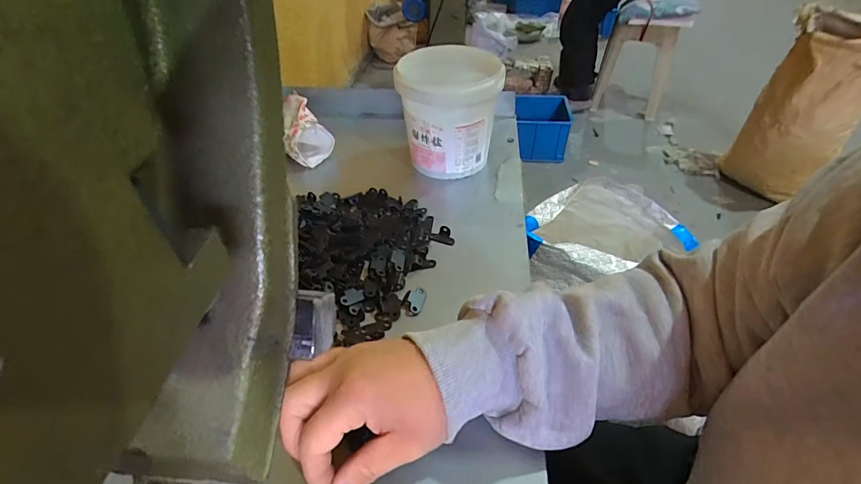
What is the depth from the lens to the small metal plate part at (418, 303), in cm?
39.0
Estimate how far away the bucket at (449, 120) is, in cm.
52.8
